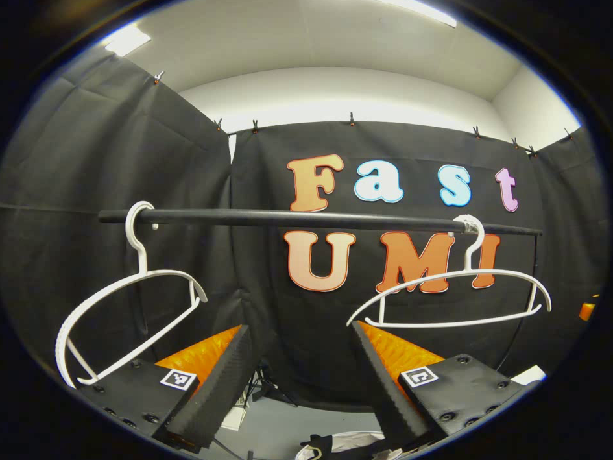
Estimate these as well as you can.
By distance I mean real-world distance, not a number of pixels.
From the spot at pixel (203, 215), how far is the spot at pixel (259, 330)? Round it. roughly 102 centimeters
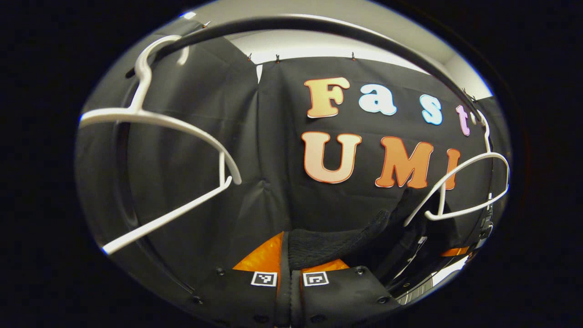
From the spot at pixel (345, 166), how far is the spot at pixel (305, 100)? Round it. roughly 52 centimeters
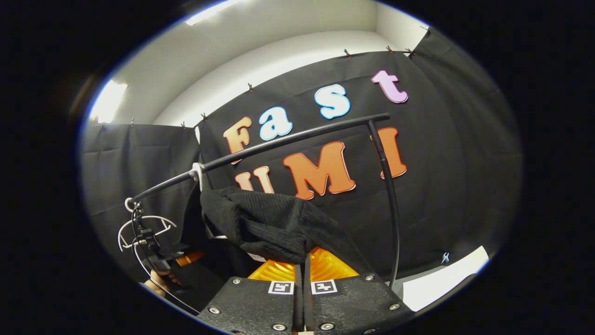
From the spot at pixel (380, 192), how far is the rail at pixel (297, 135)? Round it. roughly 74 centimeters
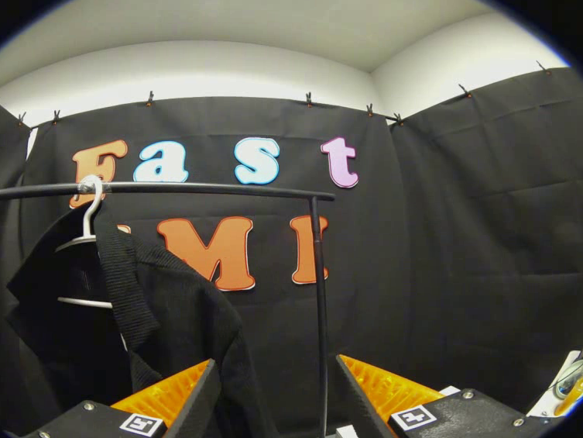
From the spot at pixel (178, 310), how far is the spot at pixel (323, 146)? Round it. roughly 122 centimeters
